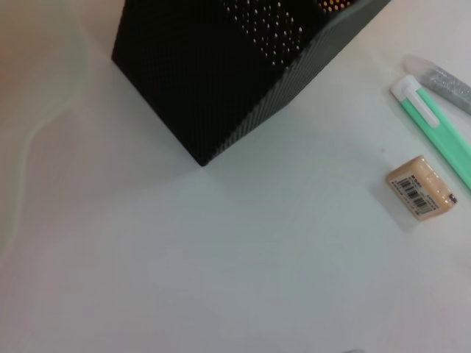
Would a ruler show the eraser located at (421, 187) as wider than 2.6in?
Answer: No.
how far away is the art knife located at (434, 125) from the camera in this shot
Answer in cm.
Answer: 27.8
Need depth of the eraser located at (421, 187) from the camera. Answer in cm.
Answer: 24.4
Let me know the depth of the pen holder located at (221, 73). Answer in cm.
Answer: 16.9
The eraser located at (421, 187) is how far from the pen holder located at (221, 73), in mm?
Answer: 138
